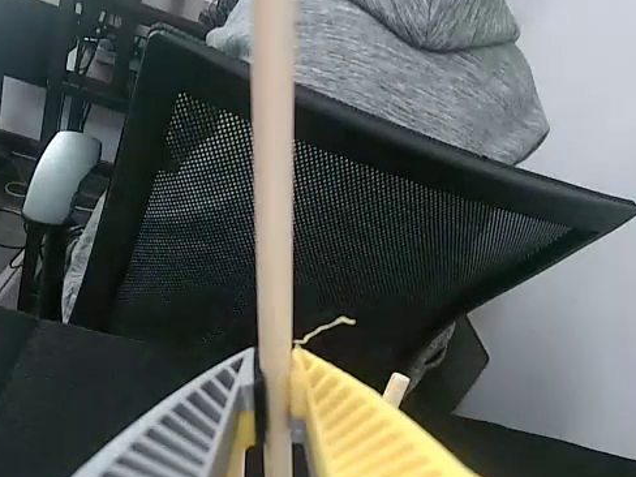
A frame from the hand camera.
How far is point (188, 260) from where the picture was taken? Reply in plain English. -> The distance between the lens and point (188, 260) is 55.8 cm.
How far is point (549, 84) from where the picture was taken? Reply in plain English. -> The distance between the lens and point (549, 84) is 132.2 cm.
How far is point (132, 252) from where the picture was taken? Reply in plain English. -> The distance between the lens and point (132, 252) is 55.8 cm.
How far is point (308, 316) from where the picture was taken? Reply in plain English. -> The distance between the lens and point (308, 316) is 62.6 cm.
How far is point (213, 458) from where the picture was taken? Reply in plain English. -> The distance between the lens and point (213, 458) is 9.1 cm.
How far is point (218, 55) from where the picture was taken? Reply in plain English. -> The distance between the lens and point (218, 55) is 39.8 cm.
